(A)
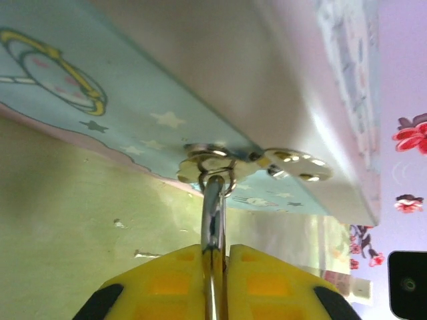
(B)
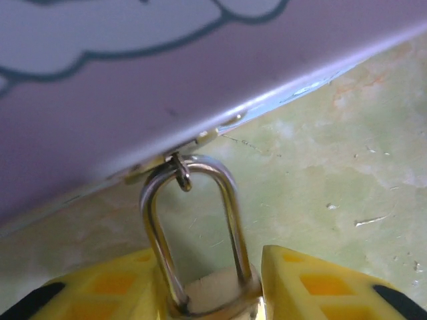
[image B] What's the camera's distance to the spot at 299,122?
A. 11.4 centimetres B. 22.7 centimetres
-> A
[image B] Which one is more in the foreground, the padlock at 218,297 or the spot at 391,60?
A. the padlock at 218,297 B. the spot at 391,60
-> A
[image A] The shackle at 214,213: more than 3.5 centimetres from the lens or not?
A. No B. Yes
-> B
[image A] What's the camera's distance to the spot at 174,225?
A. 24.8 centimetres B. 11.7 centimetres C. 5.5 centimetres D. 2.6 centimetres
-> B
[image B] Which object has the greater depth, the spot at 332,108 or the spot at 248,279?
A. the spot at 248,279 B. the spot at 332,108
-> B
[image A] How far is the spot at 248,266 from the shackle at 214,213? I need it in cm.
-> 1.8 centimetres.
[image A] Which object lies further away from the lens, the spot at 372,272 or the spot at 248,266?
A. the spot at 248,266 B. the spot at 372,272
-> B
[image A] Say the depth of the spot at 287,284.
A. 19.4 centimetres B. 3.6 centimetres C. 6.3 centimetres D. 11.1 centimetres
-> C
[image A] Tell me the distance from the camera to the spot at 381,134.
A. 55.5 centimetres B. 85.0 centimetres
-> A
